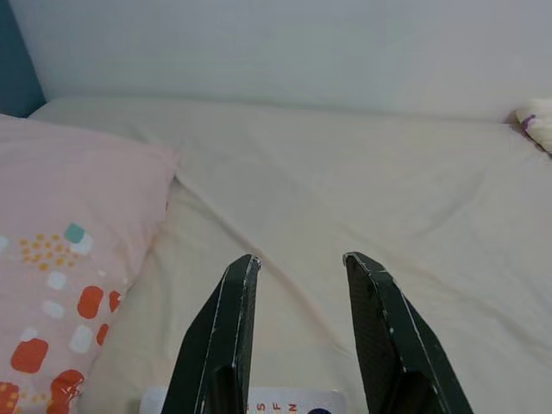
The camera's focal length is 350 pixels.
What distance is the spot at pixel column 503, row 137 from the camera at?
940 mm
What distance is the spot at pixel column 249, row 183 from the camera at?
673 mm
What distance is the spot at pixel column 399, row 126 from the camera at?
910 mm
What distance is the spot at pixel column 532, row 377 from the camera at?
444 mm
